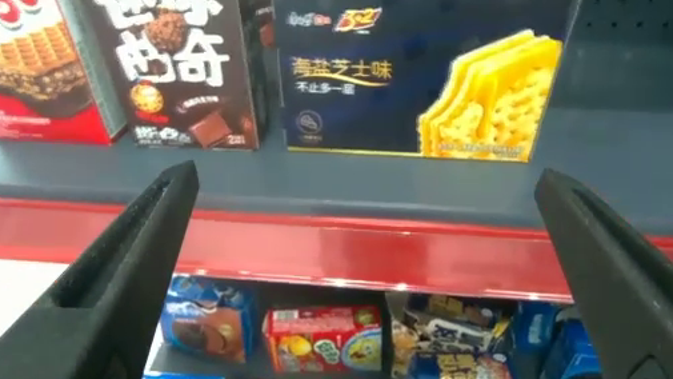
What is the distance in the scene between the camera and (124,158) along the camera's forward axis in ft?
0.94

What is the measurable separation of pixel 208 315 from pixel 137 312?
52.3 cm

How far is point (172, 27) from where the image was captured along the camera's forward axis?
247 mm

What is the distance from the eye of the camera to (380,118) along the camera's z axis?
0.905 feet

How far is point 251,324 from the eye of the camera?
0.59 meters

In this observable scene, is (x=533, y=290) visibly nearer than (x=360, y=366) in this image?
Yes

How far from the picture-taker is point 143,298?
91 millimetres

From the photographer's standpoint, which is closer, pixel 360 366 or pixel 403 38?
pixel 403 38

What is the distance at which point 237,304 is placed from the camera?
566 millimetres

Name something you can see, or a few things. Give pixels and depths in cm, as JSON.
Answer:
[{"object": "red wafer box", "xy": [5, 47], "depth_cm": 26.4}, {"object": "red edge strip", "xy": [345, 247], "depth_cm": 24.6}, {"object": "navy cracker box", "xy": [425, 74], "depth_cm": 25.5}, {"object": "brown biscuit box", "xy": [172, 47], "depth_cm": 25.4}]

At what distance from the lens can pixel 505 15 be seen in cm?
23.1

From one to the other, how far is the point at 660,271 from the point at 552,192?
0.117 feet

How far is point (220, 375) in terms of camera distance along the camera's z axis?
0.60m

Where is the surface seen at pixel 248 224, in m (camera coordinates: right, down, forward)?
(-0.050, 0.020, 0.249)

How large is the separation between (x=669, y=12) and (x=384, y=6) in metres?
0.37

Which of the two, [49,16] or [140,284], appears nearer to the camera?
[140,284]

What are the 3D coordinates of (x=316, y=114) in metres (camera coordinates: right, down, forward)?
(-0.012, -0.047, 0.280)
